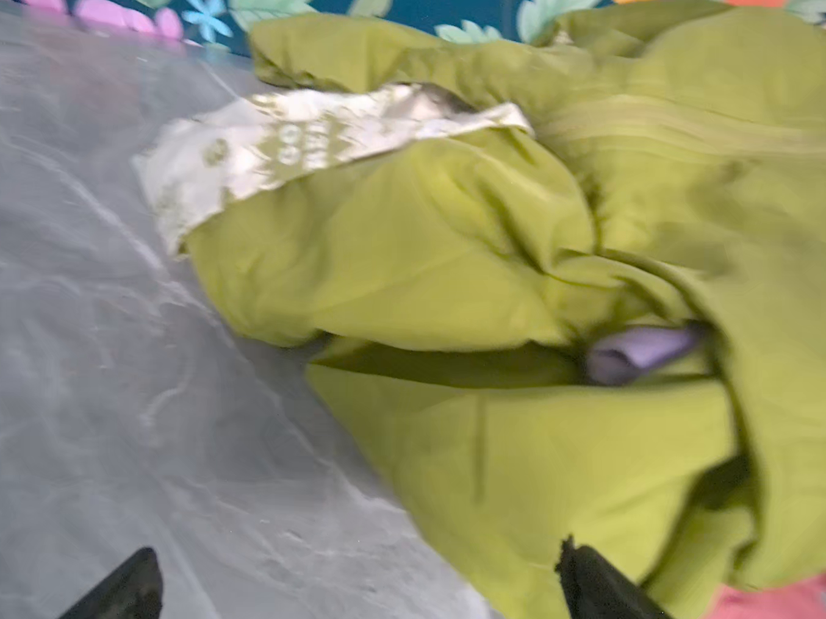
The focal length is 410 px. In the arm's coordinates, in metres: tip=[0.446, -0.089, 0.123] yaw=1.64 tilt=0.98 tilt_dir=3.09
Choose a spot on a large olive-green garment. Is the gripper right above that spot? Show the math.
Large olive-green garment: at (739, 179)
Spot straight below the gripper: (326, 577)
Gap right in the image ≈ 0.188 m
Gap up in the image ≈ 0.157 m
Image right, in the arm's axes = (cos(yaw), sin(yaw)) = (cos(1.64), sin(1.64)) = (-0.069, 0.998)
Image up, in the arm's axes = (-sin(yaw), cos(yaw)) = (-0.998, -0.069)
Move = gap right × image right + gap up × image up = 0.188 × (-0.069, 0.998) + 0.157 × (-0.998, -0.069) = (-0.170, 0.177) m
New position = tip + move = (0.446, -0.089) + (-0.170, 0.177) = (0.276, 0.088) m
Length of the move = √((-0.170)² + 0.177²) = 0.245 m
Lined up (within 0.02 m)? 0.245 ≥ 0.02, so no
